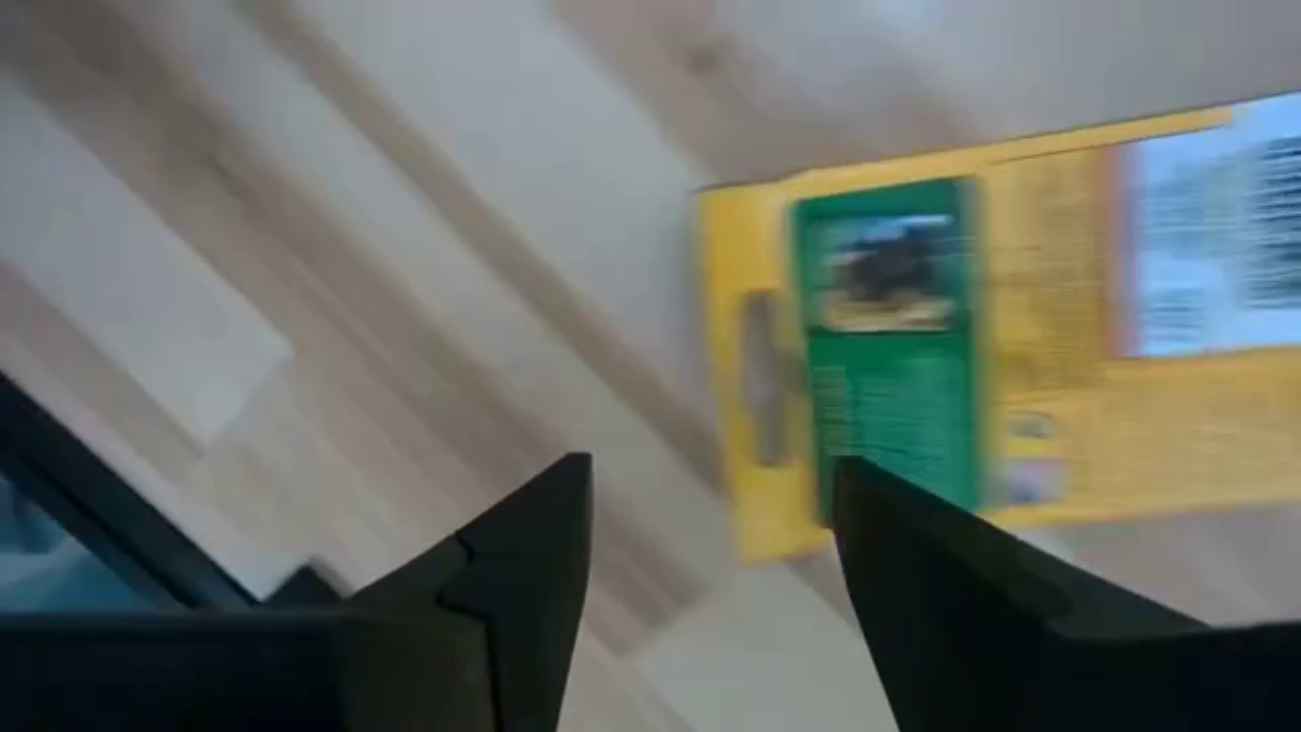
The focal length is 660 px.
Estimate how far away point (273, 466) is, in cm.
14.5
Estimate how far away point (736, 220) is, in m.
0.116
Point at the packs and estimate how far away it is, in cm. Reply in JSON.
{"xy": [978, 346], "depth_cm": 11.5}
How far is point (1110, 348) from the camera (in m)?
0.115
